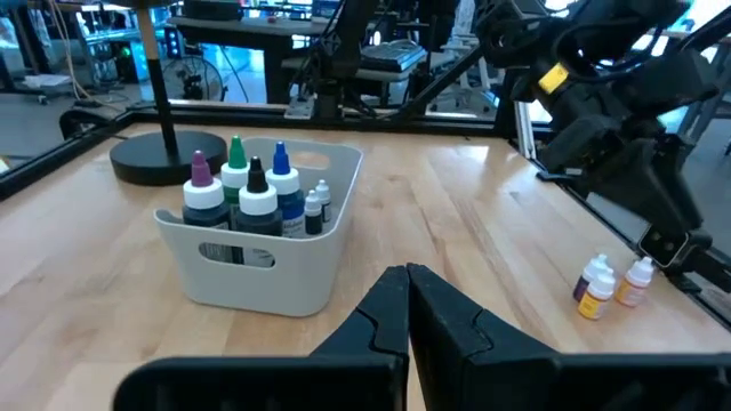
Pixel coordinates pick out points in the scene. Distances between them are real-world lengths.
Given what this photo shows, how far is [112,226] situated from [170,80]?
3.32 meters

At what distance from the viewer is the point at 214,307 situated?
1.002 ft

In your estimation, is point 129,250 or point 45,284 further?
point 129,250

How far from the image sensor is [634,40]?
31.7 centimetres

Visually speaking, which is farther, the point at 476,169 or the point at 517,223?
the point at 476,169

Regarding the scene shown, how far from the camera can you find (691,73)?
286 mm

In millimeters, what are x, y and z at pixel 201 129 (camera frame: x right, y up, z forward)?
(-314, 150, 693)

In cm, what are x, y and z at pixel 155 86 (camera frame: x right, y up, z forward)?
(-27.8, 16.1, 48.0)

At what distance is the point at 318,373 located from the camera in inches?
1.41

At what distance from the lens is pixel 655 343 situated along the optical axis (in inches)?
11.96

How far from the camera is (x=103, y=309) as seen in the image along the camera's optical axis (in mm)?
294

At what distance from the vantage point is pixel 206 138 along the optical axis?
57.1 cm

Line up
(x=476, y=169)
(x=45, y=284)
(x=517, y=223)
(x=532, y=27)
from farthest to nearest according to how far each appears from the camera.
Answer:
(x=476, y=169) > (x=517, y=223) > (x=532, y=27) > (x=45, y=284)

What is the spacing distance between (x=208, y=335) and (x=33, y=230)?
0.846 feet

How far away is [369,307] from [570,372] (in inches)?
1.78

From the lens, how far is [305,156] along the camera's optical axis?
42.9cm

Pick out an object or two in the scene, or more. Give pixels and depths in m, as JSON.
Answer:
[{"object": "white bin", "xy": [265, 257], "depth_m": 0.279}]

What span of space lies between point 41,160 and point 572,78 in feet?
2.12
